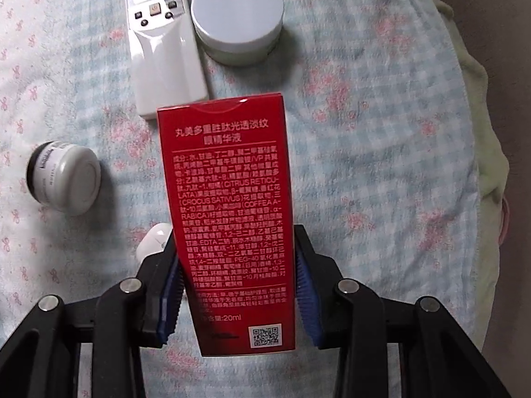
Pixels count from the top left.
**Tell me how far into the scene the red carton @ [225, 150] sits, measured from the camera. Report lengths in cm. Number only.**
8.9

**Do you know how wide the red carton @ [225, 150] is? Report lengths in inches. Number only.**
1.6

